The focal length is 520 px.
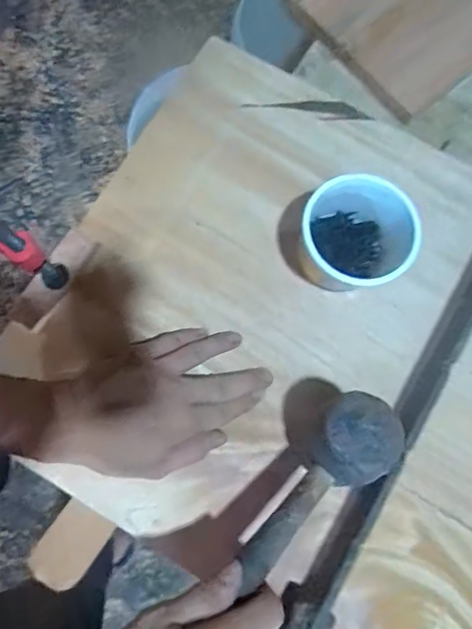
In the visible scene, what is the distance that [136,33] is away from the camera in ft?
4.88

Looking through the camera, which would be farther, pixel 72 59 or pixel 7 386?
pixel 72 59

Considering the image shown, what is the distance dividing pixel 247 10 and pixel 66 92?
0.56m

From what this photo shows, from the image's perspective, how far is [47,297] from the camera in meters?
0.47

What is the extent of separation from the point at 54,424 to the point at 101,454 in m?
0.04

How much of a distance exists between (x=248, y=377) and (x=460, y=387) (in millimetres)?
199

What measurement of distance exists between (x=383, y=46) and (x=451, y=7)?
113 millimetres

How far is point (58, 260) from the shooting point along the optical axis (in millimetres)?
467

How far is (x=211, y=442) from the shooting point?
453 mm

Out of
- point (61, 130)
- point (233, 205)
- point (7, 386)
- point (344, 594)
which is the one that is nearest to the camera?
point (7, 386)

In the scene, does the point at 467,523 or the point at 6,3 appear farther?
the point at 6,3

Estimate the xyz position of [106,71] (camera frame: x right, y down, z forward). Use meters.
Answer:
(-0.369, -0.693, 1.432)

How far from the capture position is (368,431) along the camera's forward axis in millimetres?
374

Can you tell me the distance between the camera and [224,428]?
463 mm

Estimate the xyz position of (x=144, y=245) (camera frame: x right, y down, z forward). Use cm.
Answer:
(-8.7, -6.6, 48.8)

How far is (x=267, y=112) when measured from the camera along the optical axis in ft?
1.73

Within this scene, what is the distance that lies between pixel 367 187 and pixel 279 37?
897 millimetres

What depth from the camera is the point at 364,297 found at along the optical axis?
0.51 m

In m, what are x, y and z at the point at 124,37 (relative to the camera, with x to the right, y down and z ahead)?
(-0.329, -0.817, 1.479)

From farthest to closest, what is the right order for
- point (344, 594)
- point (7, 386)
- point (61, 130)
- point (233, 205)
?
point (61, 130)
point (233, 205)
point (344, 594)
point (7, 386)

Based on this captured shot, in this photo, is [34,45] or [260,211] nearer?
[260,211]

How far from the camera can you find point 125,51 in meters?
1.48

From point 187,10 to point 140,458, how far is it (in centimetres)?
151.3
